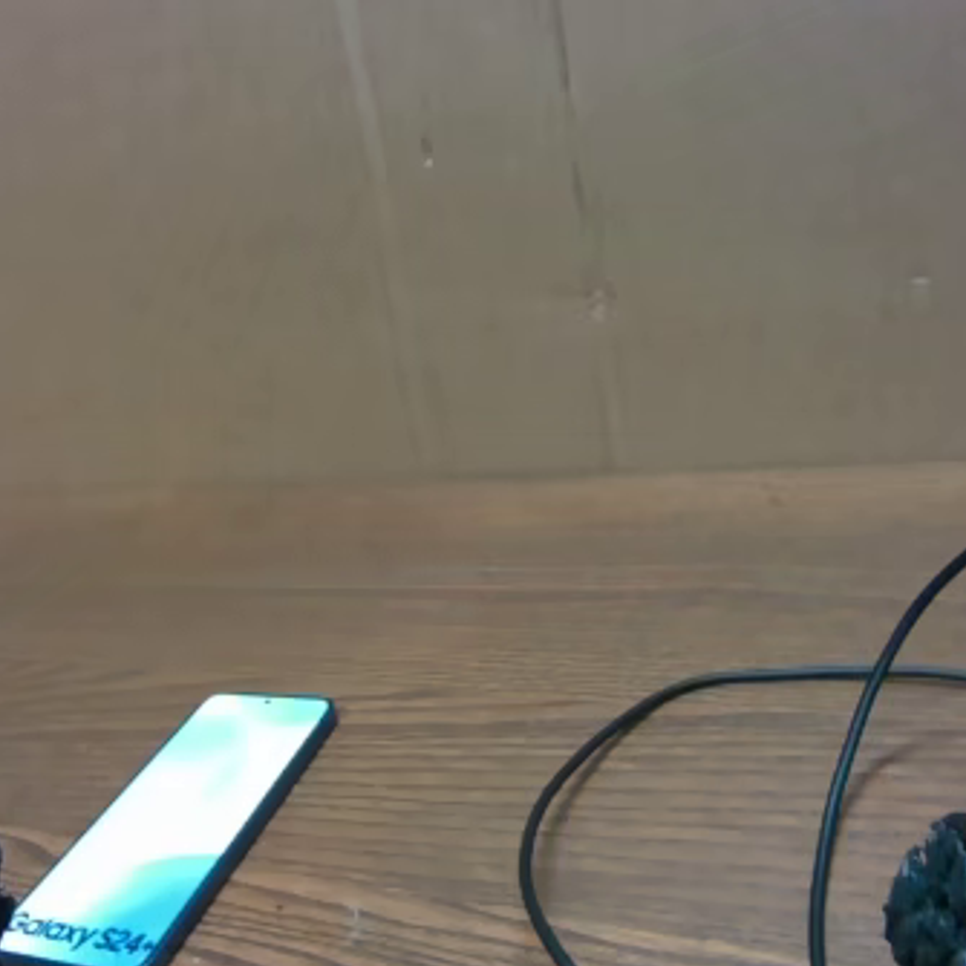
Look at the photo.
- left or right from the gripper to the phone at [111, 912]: Left
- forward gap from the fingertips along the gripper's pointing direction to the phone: 182 mm
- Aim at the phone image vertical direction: Down
